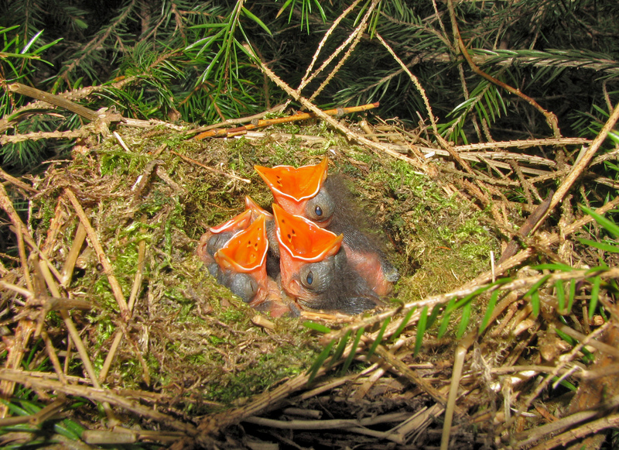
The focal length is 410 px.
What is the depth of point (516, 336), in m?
0.115
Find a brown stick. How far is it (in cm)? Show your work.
Location: (282, 120)
Edge pixels: (195, 137), (377, 103)
Size in pixels = √((377 - 195)² + (137 - 103)²) = 185 px
Real size ≈ 7.5 cm
Depth = focal length × real size / size in pixels = 410 × 7.5 / 185 = 16.6 cm
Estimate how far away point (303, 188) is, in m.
0.169
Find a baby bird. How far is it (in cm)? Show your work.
Location: (244, 260)
Edge pixels: (227, 221), (273, 316)
Size in pixels = √((273 - 227)² + (316 - 221)²) = 106 px
Real size ≈ 4.3 cm
Depth = focal length × real size / size in pixels = 410 × 4.3 / 106 = 16.6 cm
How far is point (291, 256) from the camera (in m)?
0.165
